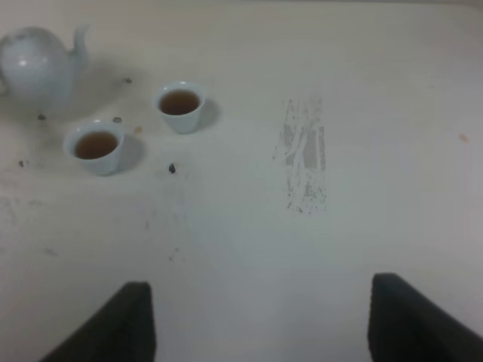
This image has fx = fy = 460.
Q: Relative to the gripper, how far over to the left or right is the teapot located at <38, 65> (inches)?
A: 7 in left
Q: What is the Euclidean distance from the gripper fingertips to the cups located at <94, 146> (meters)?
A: ~0.39 m
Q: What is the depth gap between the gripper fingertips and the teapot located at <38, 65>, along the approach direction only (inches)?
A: ~13 in
